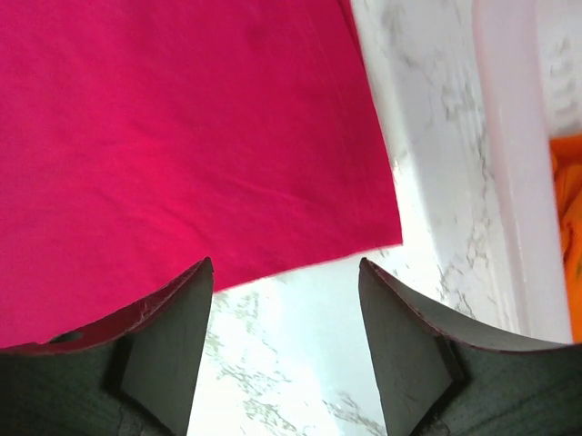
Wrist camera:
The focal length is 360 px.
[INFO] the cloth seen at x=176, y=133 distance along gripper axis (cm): 9.7
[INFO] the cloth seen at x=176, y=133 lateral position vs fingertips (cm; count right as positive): -6.5
